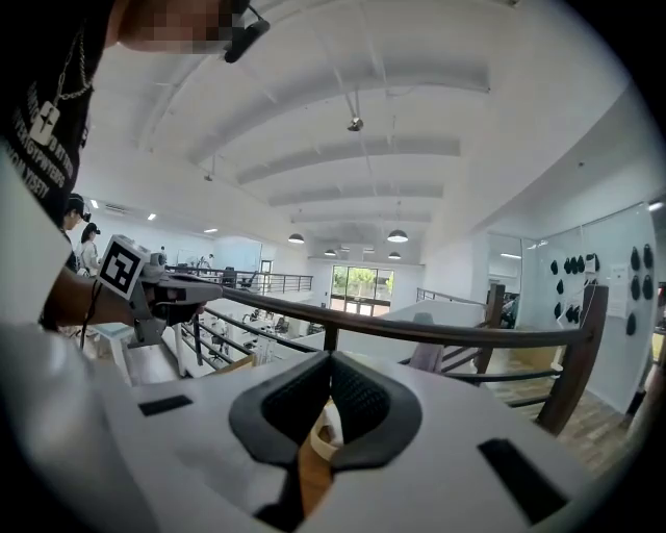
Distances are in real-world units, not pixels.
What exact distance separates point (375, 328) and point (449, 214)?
12.558 feet

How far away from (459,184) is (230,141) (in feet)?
14.403

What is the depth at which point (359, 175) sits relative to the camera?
138.89 inches

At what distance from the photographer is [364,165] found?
3.095m

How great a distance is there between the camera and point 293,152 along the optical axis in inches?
113.42

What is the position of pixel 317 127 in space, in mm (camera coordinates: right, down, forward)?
(-265, -2518, 2186)

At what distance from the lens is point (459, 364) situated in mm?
1470

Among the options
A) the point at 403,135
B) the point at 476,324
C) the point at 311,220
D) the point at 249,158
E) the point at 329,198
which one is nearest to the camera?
the point at 476,324

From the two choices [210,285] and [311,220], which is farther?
[311,220]

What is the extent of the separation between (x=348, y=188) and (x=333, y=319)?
441.6 cm

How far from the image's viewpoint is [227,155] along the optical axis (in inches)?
107.97

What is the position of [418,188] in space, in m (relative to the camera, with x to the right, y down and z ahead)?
(2.256, -2.163, 3.566)

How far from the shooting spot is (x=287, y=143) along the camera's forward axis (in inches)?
101.80

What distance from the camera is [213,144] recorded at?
216.2cm

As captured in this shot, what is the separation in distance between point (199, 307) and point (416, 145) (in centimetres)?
363.2

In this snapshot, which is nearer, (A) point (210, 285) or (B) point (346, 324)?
(A) point (210, 285)

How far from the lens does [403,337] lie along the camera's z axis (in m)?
0.593

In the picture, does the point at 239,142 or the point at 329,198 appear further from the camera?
the point at 329,198

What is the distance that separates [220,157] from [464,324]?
18.262 ft

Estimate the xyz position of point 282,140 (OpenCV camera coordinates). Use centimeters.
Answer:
(-99.0, -257.4, 248.3)

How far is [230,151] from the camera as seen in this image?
2617 mm

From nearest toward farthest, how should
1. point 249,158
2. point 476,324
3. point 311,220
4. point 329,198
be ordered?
point 476,324 < point 249,158 < point 329,198 < point 311,220

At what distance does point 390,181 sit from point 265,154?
3052 millimetres
